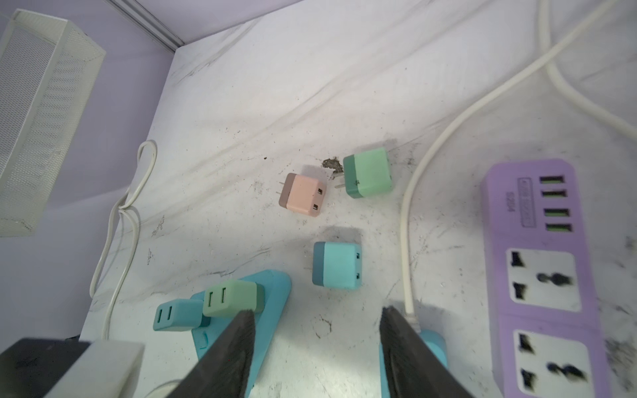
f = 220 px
When the lilac plastic socket strip is pulled away from the green plug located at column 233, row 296, which side of the lilac plastic socket strip goes last, left or right? Answer: left
Which side of the frame, left or right, is free of the lilac plastic socket strip? Answer: left
Sweeping a ruler's edge top-to-bottom across the picture, which object does it meet first, the lilac plastic socket strip or the green plug? Answer: the lilac plastic socket strip
To open up the sideways distance to the green plug, should the arm shift right or left as seen by the wrist camera? Answer: right
